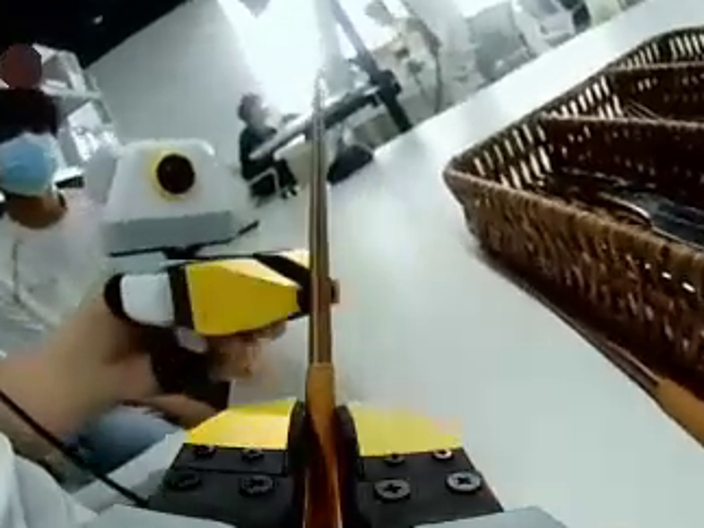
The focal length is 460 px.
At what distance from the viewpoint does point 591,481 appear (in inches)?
4.64

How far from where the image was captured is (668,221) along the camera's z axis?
182 mm

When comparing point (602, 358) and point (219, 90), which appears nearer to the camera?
point (602, 358)

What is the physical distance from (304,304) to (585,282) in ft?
0.37

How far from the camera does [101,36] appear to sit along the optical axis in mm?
3613

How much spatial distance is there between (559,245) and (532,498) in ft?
0.34

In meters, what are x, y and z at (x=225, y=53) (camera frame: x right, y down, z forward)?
(-1.114, -1.866, 3.706)

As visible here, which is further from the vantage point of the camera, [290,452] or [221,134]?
[221,134]

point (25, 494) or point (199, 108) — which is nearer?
point (25, 494)

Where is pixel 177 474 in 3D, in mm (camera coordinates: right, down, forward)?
(-30, 39, 72)

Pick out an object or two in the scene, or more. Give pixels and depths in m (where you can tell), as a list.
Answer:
- wooden-handled utensil (317, 219)
- white table (506, 308): 0.223 m
- basket (615, 278): 0.147 m

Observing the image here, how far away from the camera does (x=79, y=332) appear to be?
0.887 ft

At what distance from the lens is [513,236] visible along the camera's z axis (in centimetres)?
22.6

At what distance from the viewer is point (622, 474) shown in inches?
4.43

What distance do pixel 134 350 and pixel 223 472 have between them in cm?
22.9

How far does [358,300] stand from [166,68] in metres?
4.22

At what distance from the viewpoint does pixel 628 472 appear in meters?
0.11

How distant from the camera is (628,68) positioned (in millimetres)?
272
